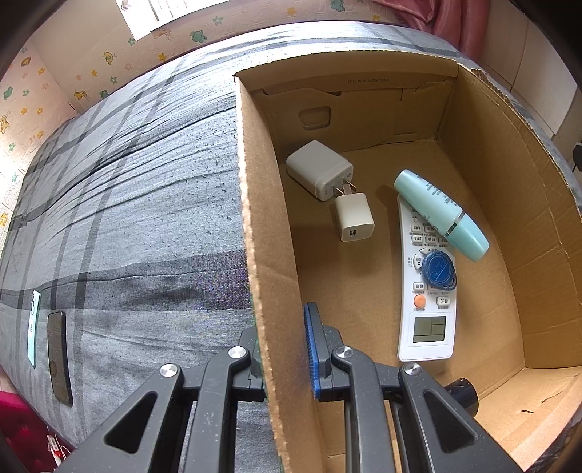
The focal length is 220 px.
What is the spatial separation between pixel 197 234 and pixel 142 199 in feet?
0.43

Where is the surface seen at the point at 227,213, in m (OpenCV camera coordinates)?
(-0.061, -0.039, 0.219)

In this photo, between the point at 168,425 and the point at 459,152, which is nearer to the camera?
the point at 168,425

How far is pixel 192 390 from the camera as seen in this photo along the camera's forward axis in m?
0.06

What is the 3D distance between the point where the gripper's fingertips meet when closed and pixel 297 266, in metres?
0.06

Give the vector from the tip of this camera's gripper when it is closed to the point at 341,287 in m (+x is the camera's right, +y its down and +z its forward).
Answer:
(0.043, -0.007, 0.042)

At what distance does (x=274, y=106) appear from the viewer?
0.536 ft

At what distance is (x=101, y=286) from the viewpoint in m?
0.21

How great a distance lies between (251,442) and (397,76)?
1.085 feet

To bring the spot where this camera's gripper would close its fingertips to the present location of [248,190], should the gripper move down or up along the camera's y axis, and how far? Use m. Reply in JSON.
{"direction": "up", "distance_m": 0.059}

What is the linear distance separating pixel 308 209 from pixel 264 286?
0.14 metres

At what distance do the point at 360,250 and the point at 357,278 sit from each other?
24mm

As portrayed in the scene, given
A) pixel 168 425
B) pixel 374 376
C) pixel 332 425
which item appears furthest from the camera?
pixel 332 425

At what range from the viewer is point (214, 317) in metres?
0.18

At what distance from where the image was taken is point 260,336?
0.212ft

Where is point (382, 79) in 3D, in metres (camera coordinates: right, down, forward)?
(0.084, -0.152, 0.141)

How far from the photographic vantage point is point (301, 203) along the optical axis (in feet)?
0.67

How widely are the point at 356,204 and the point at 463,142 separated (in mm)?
158

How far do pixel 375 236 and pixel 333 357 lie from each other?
0.425 ft

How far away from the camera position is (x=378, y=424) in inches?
1.81

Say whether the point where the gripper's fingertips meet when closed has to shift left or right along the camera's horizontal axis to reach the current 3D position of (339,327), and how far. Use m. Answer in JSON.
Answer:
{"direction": "right", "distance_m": 0.040}

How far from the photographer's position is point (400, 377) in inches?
2.59

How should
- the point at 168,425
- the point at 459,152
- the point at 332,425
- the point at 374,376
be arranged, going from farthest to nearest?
the point at 459,152, the point at 332,425, the point at 374,376, the point at 168,425

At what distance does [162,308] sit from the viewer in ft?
0.62

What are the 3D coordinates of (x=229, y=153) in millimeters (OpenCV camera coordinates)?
(-72, -123, 254)

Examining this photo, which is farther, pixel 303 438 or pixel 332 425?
pixel 332 425

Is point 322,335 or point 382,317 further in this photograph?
point 382,317
